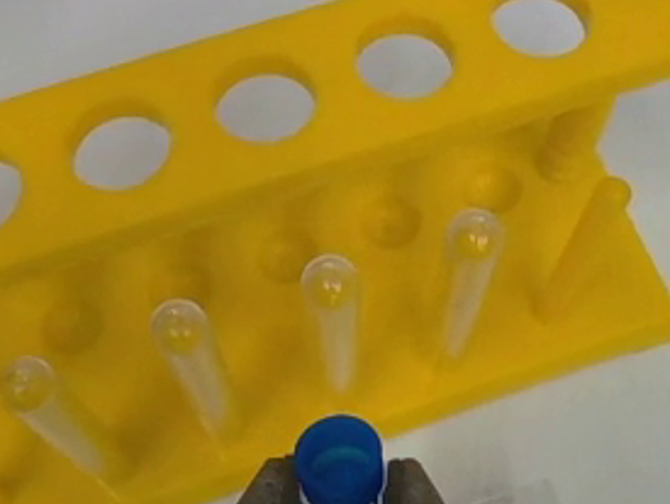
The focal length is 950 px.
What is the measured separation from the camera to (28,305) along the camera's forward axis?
27.0 cm

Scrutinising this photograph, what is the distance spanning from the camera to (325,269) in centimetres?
19.2

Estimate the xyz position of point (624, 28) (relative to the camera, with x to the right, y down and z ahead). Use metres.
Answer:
(0.063, -0.048, 0.211)

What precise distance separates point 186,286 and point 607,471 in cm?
13.0

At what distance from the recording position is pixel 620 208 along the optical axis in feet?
0.68

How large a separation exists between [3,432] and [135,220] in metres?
0.10

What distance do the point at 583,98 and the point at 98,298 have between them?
0.470 feet

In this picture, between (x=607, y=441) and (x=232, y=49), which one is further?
(x=607, y=441)

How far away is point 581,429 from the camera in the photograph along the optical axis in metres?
0.27

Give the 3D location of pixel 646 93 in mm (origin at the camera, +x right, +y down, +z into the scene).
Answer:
(102, -51, 314)

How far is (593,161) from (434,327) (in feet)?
0.26

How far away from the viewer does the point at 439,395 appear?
0.26 m

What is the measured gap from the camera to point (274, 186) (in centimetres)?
20.0

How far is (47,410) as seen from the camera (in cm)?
18.9

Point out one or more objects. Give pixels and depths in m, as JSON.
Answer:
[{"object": "yellow rack", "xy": [174, 191], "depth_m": 0.197}, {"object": "held tube", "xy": [342, 478], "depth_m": 0.135}]

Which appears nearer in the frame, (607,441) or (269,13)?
(607,441)

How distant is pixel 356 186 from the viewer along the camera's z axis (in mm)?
285

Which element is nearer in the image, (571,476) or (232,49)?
(232,49)
